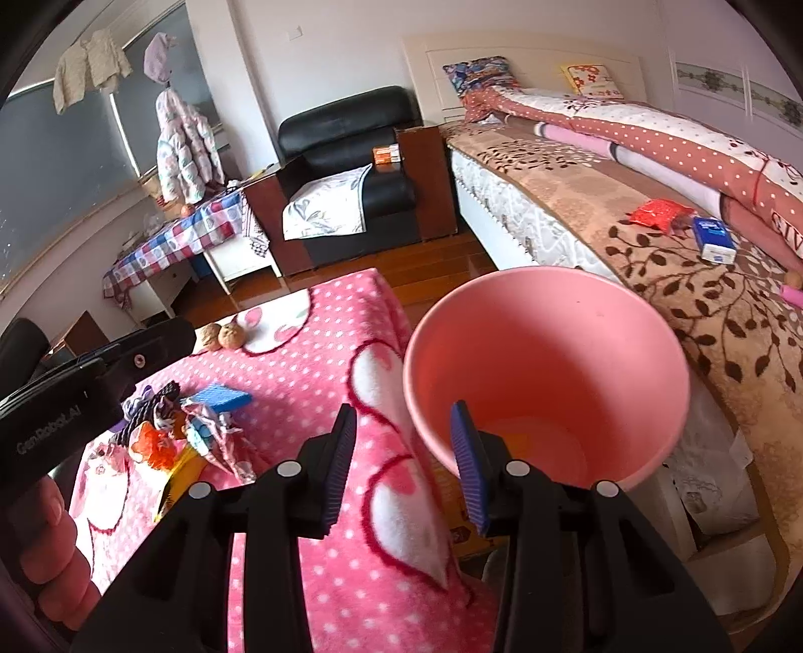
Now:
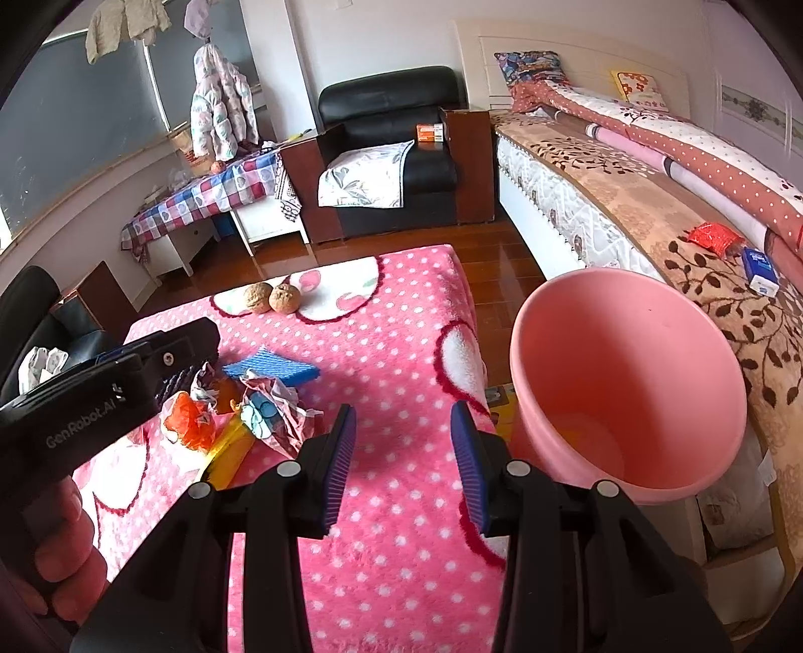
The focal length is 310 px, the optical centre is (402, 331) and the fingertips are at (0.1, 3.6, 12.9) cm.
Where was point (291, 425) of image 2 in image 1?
[219, 442]
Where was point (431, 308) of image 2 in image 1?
[349, 331]
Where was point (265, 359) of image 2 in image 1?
[214, 390]
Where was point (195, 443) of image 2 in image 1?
[158, 463]
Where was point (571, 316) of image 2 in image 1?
[491, 320]
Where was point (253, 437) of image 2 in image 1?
[200, 455]
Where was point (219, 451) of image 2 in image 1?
[175, 469]
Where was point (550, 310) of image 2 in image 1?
[463, 318]
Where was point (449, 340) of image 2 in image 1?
[360, 359]
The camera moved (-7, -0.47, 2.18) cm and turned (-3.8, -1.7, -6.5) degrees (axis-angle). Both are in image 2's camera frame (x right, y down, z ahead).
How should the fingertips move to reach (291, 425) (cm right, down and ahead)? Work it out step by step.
In image 1: (219, 442)
Lens distortion: too large to triangulate
Estimated depth ≈ 18.4 cm
Right of the camera ≈ -7.1 cm
Down from the camera ≈ 6.1 cm
From the fingertips = (right, down, depth) − fingertips = (-7.1, 6.1, 18.4) − (0.1, 3.6, 12.9) = (-7.2, 2.5, 5.5) cm
Would the fingertips close on that exact spot? no
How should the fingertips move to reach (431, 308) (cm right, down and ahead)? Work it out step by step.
In image 1: (349, 331)
Lens distortion: small
Without the rotation = (349, 331) rotated by (3.8, 1.7, 6.5) degrees = (360, 305)
Disparity in x = 360 − 431 = -71 px
Pixels from centre = 360 − 402 = -42 px
Depth = (focal length × move right − pixels from centre × move ahead) ÷ disparity = (310 × (-7) − (-42) × 2.18) ÷ (-71) = (-2170 − (-91.56)) ÷ (-71) = -2078.44 ÷ (-71) = 29.3 cm
Right of the camera = (x − centre x) × depth ÷ focal length = (431 − 402) × 29.3 ÷ 310 = 2.7 cm
Down from the camera = (y − centre y) × depth ÷ focal length = (308 − 331) × 29.3 ÷ 310 = -2.2 cm
From the fingertips = (right, down, depth) − fingertips = (2.7, -2.2, 29.3) − (0.1, 3.6, 12.9) = (2.6, -5.8, 16.4) cm
Would the fingertips close on that exact spot? no
